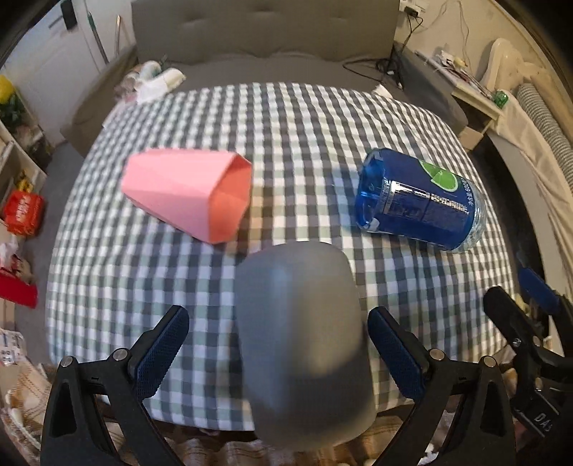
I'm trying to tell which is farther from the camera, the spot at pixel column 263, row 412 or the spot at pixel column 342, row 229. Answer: the spot at pixel column 342, row 229
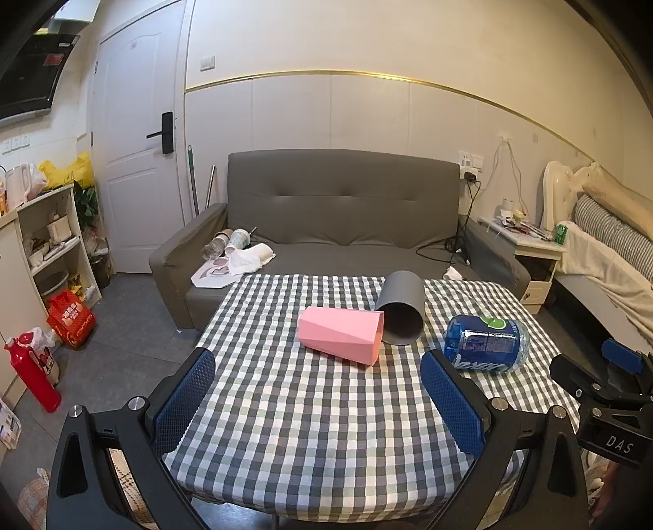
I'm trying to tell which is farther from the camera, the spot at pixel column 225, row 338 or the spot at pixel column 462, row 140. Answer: the spot at pixel column 462, row 140
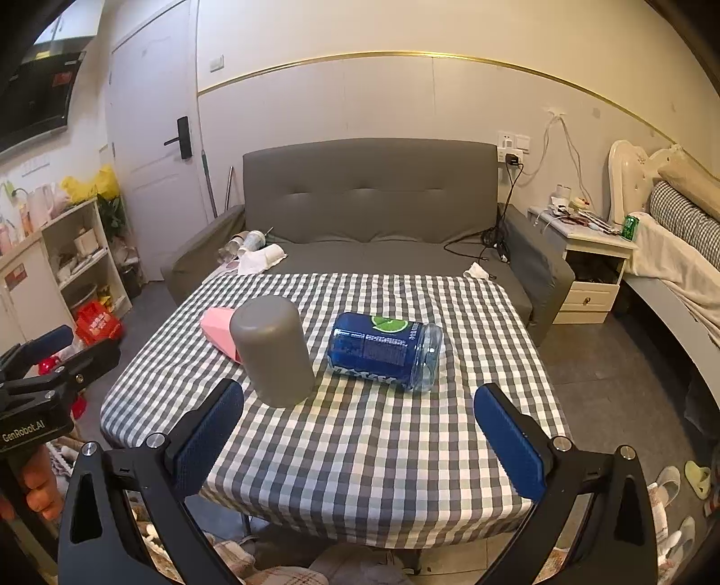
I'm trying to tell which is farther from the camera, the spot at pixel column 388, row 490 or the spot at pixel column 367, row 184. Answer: the spot at pixel column 367, row 184
